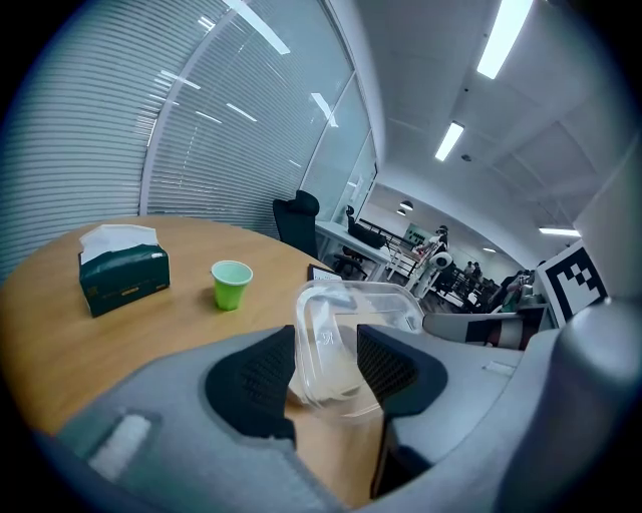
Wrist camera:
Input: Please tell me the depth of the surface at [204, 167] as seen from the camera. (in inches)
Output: 22.2 inches.
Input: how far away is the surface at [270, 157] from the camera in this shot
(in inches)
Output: 34.3 inches.
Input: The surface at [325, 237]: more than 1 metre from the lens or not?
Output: Yes.
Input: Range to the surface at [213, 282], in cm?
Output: 30.0 centimetres.
